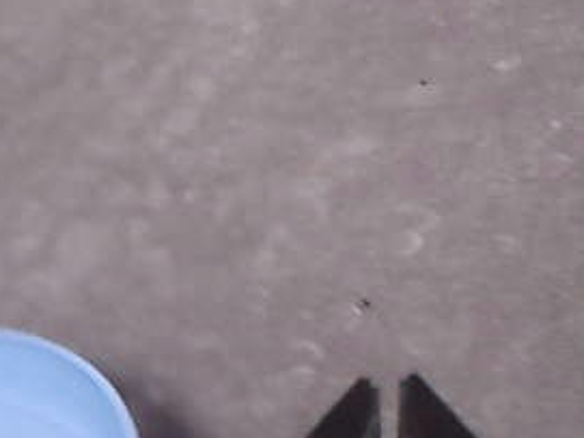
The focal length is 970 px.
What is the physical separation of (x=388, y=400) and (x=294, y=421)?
0.097 ft

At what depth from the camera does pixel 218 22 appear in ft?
1.923

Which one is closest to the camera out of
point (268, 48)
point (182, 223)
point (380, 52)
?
point (182, 223)

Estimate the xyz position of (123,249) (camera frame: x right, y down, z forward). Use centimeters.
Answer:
(-6.7, 1.2, 40.2)

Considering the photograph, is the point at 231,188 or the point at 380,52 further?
the point at 380,52

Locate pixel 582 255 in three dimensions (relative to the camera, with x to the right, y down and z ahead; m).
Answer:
(0.100, 0.013, 0.329)

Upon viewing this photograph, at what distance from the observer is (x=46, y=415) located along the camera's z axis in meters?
0.310

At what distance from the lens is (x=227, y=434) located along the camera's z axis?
30.4 centimetres

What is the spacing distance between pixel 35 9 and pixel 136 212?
307mm

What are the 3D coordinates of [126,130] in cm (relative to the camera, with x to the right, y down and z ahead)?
(-8.2, -4.4, 49.3)

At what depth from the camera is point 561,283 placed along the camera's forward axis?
321mm

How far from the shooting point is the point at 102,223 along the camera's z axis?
424mm

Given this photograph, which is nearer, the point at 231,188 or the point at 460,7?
the point at 231,188

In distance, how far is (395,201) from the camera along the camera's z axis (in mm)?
383

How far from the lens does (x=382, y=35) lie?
515 millimetres

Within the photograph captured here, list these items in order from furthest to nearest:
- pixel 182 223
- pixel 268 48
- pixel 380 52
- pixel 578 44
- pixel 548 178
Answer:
1. pixel 268 48
2. pixel 380 52
3. pixel 578 44
4. pixel 182 223
5. pixel 548 178

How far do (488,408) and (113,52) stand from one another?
370 millimetres

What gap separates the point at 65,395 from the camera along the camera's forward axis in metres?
0.306

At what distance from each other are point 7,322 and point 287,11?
27.4 centimetres

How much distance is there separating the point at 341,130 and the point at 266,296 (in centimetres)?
11.6

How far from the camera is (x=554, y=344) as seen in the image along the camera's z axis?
299 millimetres

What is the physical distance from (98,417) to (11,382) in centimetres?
4.3

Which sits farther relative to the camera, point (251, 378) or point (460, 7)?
point (460, 7)
